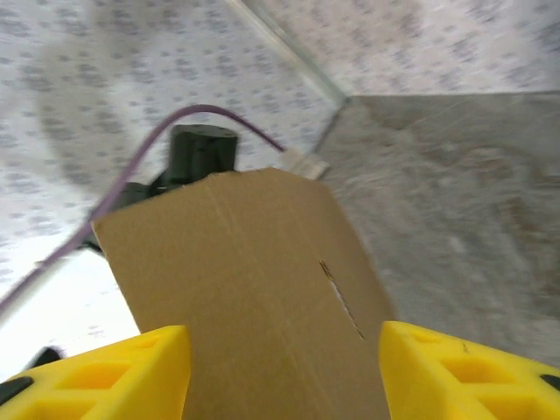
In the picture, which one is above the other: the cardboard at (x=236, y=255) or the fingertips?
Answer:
the cardboard at (x=236, y=255)
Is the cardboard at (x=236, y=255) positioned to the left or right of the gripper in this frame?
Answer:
left
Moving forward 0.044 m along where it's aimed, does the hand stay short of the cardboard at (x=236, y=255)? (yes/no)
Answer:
no
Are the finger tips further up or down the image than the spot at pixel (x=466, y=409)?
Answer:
up
